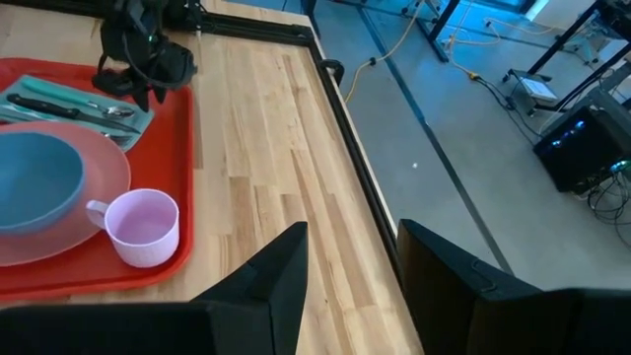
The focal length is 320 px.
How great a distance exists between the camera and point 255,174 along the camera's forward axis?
2.015 feet

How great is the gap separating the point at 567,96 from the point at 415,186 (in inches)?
90.08

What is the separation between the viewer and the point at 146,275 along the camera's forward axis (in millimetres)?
438

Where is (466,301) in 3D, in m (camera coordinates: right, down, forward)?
(0.028, 0.024, 0.062)

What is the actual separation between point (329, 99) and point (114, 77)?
1.602ft

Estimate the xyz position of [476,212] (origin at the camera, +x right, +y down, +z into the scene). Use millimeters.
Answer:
(1032, 227, 2115)

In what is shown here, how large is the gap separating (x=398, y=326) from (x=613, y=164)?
2655 mm

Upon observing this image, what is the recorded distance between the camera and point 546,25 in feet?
14.62

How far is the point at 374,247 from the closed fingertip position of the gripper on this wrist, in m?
0.51

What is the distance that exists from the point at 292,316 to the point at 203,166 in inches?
21.83

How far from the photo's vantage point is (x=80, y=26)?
2.292 ft

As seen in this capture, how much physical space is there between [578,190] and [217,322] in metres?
3.27

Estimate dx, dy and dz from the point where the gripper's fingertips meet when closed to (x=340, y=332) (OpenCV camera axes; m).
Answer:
(0.019, 0.218, 0.379)

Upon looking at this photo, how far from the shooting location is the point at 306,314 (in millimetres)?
489

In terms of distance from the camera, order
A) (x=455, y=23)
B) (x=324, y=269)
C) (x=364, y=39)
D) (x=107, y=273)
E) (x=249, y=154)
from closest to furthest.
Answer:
(x=107, y=273) < (x=324, y=269) < (x=249, y=154) < (x=364, y=39) < (x=455, y=23)

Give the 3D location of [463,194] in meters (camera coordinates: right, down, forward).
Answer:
(0.976, 0.113, 2.182)

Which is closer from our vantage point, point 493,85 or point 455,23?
point 493,85

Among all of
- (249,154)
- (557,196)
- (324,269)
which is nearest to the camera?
(324,269)

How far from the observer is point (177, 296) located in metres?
0.45

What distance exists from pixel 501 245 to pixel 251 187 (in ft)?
6.35

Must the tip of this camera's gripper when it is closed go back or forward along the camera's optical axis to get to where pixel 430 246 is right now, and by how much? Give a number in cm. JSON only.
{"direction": "back", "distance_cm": 2.6}

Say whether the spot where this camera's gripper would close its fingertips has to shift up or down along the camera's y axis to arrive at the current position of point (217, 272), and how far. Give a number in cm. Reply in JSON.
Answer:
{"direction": "down", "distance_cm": 12.5}

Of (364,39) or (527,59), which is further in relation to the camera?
(527,59)

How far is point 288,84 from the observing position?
2.659 ft

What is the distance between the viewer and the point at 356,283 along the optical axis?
544 mm

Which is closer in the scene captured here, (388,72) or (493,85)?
(388,72)

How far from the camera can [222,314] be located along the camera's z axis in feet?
0.12
